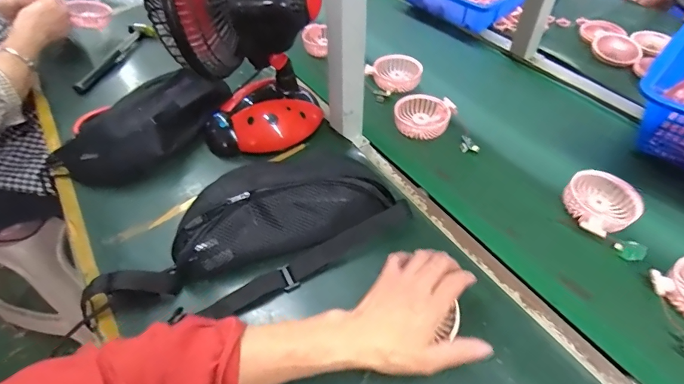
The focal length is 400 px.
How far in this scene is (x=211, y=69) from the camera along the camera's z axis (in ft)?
1.654

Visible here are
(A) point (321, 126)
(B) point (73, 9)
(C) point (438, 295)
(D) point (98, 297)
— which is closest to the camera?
(C) point (438, 295)

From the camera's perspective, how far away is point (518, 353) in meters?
0.411

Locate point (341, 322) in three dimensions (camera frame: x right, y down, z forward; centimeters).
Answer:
(-0.1, 12.3, 37.2)

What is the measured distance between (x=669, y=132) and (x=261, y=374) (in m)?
0.622

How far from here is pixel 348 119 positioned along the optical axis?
23.68 inches

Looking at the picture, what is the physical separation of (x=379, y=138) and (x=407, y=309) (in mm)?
430

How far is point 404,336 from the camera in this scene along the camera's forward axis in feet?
1.197

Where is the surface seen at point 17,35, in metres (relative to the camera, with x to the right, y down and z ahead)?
(-0.579, -0.279, 0.704)

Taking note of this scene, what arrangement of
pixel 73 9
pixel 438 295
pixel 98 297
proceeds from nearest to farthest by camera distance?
pixel 438 295 < pixel 98 297 < pixel 73 9

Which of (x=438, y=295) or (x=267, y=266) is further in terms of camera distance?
(x=267, y=266)

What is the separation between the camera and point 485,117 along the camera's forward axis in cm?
97.6

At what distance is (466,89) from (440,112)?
1.277 feet

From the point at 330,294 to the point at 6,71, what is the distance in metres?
0.675

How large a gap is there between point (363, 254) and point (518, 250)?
0.272 metres

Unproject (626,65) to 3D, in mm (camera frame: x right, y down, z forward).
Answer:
(548, -244, 761)

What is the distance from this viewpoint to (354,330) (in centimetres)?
36.5

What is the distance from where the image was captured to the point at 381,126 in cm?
74.2

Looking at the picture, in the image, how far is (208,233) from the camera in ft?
1.537

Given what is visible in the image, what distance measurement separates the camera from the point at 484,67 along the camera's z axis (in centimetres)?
94.6

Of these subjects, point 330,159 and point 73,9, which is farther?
point 73,9

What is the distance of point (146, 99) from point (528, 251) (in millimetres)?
625

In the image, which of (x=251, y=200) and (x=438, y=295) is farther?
(x=251, y=200)
